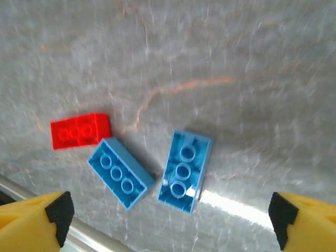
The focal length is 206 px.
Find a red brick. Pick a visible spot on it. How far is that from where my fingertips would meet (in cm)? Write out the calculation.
Where the fingertips would meet: at (171, 201), depth ≈ 9.3 cm
Red brick: at (80, 130), depth ≈ 21.1 cm
Ahead = object depth - fingertip depth = 21.1 - 9.3 = 11.8 cm
Right of the fingertips ≈ -9.3 cm
Down from the fingertips ≈ -2.9 cm
Total distance = √(ahead² + right² + down²) = √(11.8² + (-9.3)² + (-2.9)²) = 15.3 cm
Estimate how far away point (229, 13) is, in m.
0.176
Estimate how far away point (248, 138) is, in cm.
17.2
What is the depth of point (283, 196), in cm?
8.4
